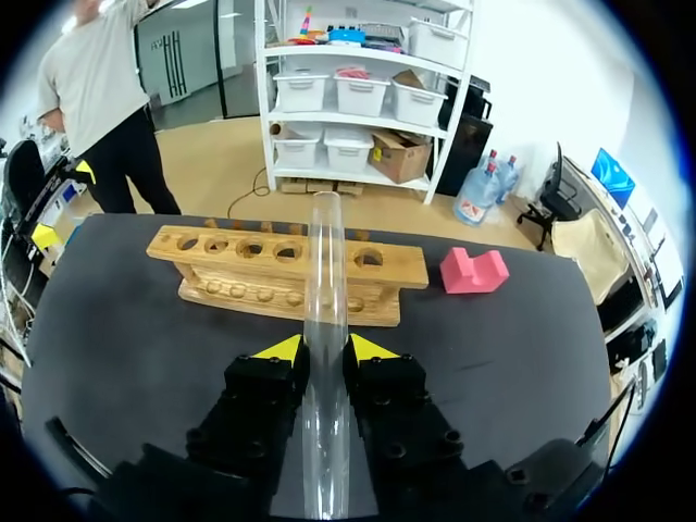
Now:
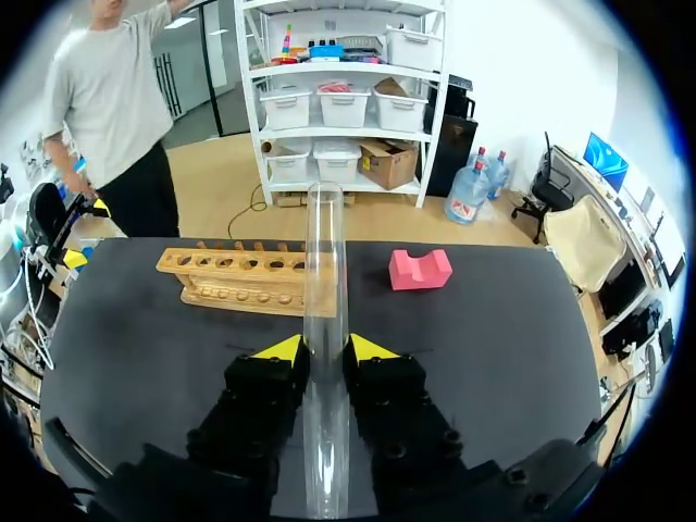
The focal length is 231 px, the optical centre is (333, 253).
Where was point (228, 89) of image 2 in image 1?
[236, 73]
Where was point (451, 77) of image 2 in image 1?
[471, 77]
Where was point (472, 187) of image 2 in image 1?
[483, 189]
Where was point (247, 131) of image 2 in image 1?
[254, 113]
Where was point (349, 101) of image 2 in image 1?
[367, 89]
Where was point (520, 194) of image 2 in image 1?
[525, 200]
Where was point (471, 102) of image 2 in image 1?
[487, 104]
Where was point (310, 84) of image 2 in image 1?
[327, 67]
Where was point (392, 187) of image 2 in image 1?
[401, 181]
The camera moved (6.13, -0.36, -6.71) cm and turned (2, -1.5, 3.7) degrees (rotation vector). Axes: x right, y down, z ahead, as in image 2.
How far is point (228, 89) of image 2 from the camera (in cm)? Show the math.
Match in image 1: (236, 73)
Lens distortion: too large to triangulate
Depth by eye ≈ 235.2 cm
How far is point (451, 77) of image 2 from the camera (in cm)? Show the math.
Match in image 1: (471, 77)
Lens distortion: too large to triangulate
Depth by eye ≈ 115.6 cm
